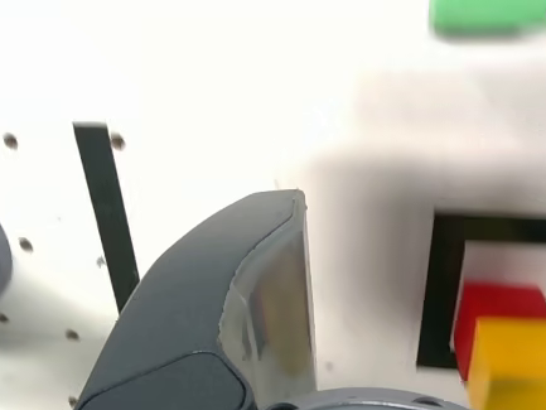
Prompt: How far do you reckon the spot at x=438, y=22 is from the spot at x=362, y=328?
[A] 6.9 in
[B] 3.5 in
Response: A

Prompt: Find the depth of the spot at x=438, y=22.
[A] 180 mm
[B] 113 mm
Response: A

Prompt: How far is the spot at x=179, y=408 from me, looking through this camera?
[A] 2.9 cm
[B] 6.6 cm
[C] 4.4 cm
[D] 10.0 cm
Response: B

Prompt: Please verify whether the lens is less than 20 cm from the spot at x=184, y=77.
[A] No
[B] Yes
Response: A

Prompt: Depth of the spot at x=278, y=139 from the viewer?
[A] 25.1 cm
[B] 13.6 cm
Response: A

